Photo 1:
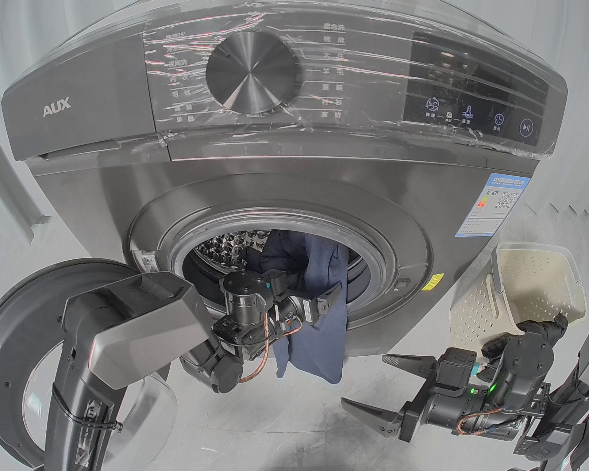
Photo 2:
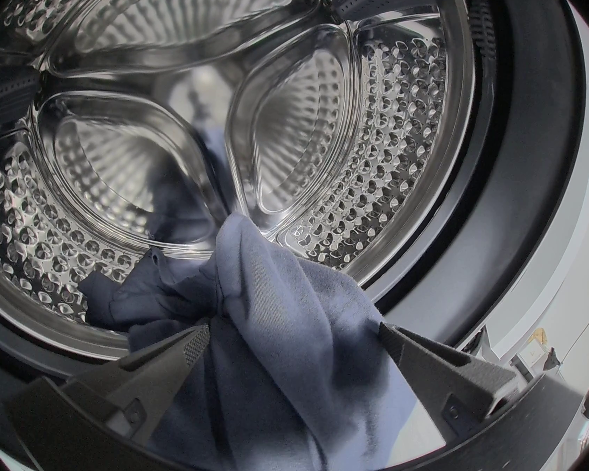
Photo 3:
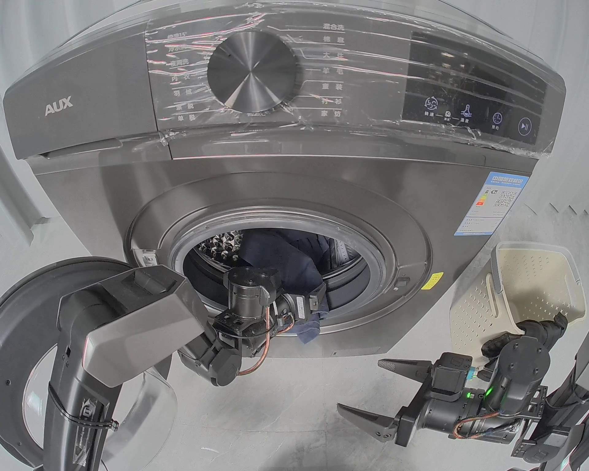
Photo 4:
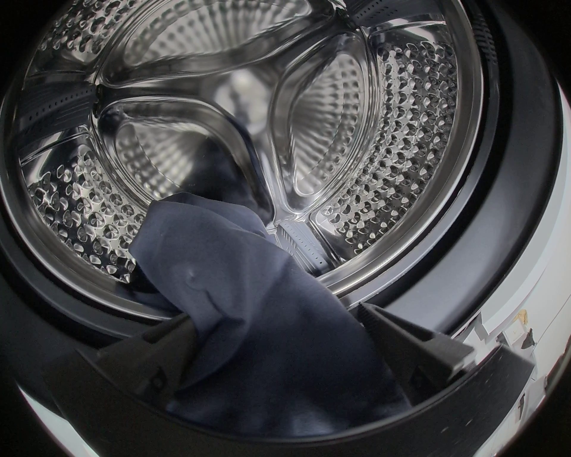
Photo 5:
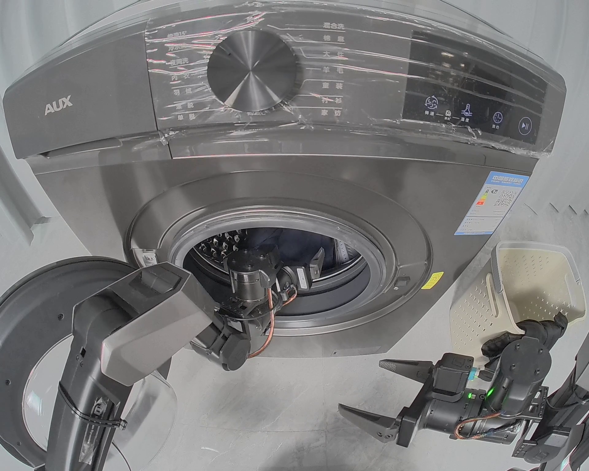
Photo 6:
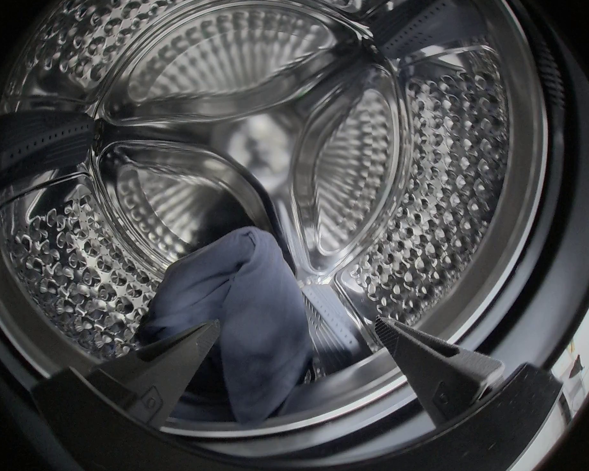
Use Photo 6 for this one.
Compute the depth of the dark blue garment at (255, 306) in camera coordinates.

128 millimeters

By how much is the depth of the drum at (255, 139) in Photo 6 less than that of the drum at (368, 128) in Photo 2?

77 millimeters

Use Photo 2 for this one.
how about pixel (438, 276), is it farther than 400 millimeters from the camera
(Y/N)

N

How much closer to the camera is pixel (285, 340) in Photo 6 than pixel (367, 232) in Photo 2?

136 millimeters

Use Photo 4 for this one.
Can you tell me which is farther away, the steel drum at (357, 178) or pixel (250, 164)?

The steel drum at (357, 178)

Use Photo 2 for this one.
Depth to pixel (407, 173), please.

225 millimeters

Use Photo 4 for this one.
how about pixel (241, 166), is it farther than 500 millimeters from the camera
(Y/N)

N

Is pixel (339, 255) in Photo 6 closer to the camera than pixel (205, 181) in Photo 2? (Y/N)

N

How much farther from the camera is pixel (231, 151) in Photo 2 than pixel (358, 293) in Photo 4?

117 millimeters

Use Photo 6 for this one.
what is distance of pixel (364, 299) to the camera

264 millimeters

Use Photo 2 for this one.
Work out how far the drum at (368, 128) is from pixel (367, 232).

174 millimeters

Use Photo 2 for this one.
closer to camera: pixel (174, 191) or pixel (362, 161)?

Pixel (174, 191)

